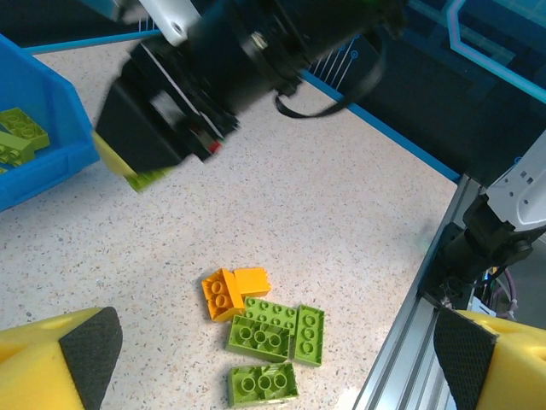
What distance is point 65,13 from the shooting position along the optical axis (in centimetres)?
60.2

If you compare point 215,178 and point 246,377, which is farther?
point 215,178

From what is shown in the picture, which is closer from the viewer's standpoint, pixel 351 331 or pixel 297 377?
pixel 297 377

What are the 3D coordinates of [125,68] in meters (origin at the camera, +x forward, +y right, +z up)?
(0.177, -0.079, 0.073)

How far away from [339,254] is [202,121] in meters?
0.353

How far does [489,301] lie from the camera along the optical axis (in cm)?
51.0

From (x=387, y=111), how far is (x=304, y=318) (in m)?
0.596

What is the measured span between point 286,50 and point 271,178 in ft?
1.235

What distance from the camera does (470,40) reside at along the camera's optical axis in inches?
25.21

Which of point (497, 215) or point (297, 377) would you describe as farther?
point (497, 215)

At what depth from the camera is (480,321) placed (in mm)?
80

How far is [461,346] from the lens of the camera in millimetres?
81

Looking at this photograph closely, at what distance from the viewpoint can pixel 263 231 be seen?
1.524 ft

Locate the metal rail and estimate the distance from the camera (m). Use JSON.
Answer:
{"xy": [401, 341], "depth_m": 0.419}

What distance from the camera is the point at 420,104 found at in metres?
0.749

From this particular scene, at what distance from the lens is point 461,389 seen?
81 millimetres

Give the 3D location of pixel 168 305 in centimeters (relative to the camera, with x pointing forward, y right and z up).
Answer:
(35.6, -11.2, -10.8)

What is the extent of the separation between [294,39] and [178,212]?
32.2 centimetres
